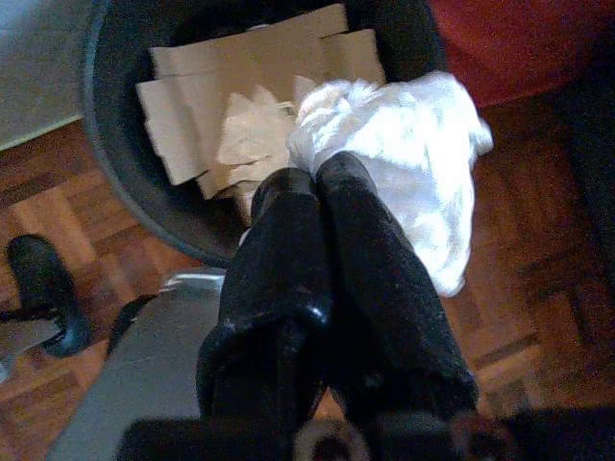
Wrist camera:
**I'm trying to figure out if the crumpled white wad near 404,183 or the point at 182,188 is closer to the camera. Which?**
The crumpled white wad near 404,183, I think.

**Can you tell if the point at 389,165 is closer to the camera than the point at 50,14? (yes/no)**
yes

**Please report the distance between the lens and the point at 134,156.**
Somewhere near 326 millimetres.

**Checking: how far is the crumpled white wad near 404,183 from the point at 182,188?**
Just about 314 millimetres.

**how about the point at 230,17, is it farther than 200 millimetres from the camera
(yes/no)**
yes

